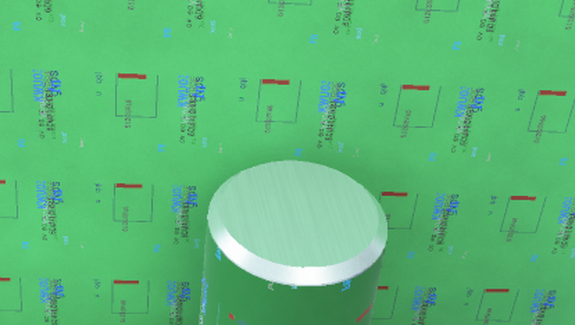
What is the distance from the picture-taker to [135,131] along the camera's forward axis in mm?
464

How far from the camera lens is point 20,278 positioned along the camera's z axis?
0.508 meters

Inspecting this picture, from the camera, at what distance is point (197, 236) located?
1.641 feet

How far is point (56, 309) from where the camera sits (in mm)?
521

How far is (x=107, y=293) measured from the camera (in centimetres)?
51.8

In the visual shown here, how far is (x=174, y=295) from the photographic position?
52.1cm

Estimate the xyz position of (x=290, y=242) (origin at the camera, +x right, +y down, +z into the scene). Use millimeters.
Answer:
(1, 28, 433)

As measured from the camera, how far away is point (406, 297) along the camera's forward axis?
0.531m

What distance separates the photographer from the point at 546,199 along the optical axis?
0.500 metres

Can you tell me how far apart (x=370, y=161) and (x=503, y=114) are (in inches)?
2.15

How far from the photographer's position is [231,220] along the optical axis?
1.440ft

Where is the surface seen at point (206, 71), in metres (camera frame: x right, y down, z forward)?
(-0.030, -0.033, 0.448)

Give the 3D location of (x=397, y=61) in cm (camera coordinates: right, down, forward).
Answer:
(4.1, -3.7, 45.1)
